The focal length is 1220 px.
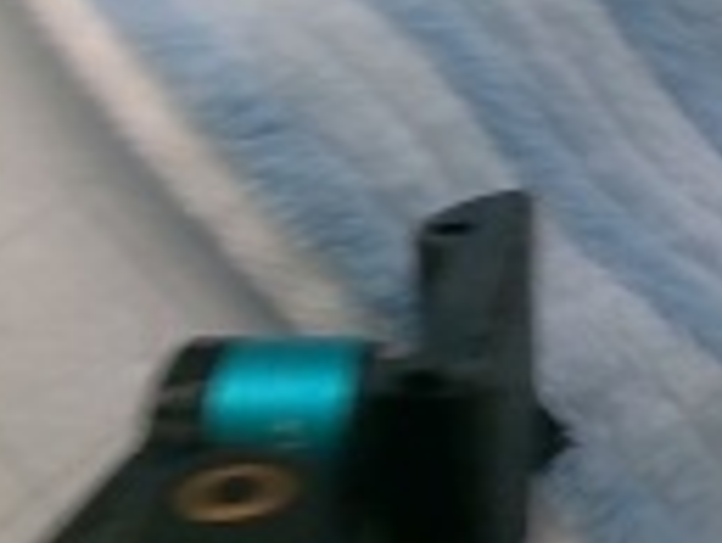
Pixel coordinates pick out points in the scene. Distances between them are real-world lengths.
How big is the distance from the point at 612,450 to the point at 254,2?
2.17 inches

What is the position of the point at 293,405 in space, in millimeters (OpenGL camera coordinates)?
(-4, -8, -78)

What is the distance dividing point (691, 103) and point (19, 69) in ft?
0.23

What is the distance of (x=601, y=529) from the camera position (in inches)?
3.49

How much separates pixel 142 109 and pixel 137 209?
0.42 inches

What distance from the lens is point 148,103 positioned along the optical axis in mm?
109

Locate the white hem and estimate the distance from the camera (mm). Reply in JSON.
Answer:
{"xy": [209, 193], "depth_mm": 104}

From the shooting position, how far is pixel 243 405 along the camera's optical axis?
78 millimetres

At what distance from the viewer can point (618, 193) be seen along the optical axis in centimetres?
10.4

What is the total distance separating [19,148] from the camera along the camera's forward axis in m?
0.13

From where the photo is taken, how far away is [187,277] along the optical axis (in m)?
0.11

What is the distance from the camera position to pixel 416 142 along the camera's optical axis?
0.11 metres

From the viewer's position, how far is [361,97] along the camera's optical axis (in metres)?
0.11

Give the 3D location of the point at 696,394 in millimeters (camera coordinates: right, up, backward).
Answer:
(27, -10, -94)
